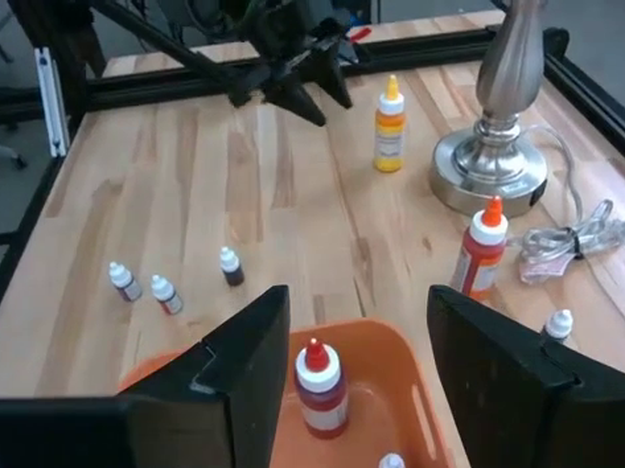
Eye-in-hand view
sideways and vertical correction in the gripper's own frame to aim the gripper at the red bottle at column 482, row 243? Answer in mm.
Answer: right 114 millimeters; down 71 millimeters
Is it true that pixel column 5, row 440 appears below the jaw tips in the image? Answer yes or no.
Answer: yes
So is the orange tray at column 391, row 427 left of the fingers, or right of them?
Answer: right
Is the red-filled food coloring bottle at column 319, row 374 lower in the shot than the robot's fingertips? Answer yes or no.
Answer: yes
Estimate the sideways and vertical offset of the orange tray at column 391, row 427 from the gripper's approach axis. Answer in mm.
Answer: right 39 millimeters; down 197 millimeters
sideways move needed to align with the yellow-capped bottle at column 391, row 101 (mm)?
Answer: right 59 millimeters
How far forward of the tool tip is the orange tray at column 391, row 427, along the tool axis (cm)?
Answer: 16.0 centimeters
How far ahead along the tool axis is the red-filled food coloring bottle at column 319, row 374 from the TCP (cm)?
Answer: 12.1 centimeters
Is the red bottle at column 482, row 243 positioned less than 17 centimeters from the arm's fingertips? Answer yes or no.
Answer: no
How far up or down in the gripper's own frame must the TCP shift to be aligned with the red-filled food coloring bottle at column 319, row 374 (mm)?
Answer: down 116 millimeters
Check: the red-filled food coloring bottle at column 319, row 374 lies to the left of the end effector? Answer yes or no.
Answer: yes
